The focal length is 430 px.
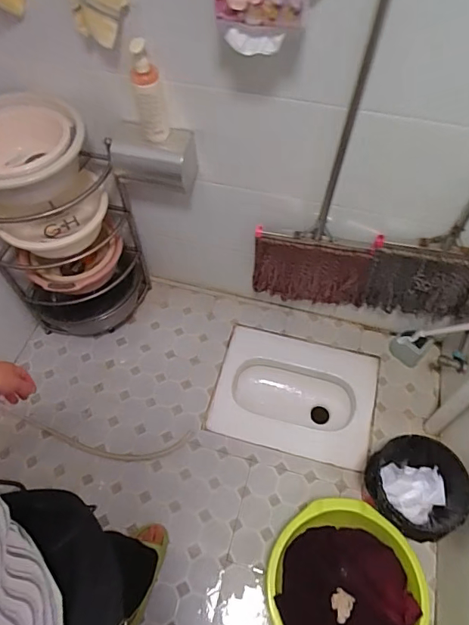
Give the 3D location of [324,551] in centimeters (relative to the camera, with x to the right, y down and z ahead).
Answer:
(25.2, 67.0, 120.7)

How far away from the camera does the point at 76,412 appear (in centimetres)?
153.1

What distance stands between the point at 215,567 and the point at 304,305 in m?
0.967

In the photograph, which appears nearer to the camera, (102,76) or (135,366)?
(102,76)

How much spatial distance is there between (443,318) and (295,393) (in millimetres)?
606

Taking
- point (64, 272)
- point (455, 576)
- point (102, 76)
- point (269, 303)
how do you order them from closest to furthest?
1. point (102, 76)
2. point (455, 576)
3. point (64, 272)
4. point (269, 303)

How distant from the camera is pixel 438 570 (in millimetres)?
1235

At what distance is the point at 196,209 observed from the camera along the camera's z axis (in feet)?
4.830

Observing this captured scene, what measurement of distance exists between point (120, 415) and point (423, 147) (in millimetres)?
1255

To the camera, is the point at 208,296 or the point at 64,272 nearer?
the point at 64,272

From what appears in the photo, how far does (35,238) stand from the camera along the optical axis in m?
1.379

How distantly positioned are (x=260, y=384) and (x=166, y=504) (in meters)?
0.572

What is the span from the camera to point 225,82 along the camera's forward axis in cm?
100.3

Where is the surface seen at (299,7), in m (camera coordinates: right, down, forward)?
(0.109, -0.514, 0.723)

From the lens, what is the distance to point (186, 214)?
4.983 feet

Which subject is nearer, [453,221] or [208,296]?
[453,221]

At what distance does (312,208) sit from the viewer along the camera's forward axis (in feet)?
4.285

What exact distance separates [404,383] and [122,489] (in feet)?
3.443

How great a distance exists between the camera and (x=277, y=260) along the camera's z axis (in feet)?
4.610

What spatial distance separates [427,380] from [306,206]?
0.802 meters

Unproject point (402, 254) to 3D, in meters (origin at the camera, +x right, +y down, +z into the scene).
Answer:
(0.497, -0.172, 1.269)

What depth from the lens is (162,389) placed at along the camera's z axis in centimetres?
159.0

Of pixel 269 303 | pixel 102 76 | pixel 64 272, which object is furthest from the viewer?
pixel 269 303
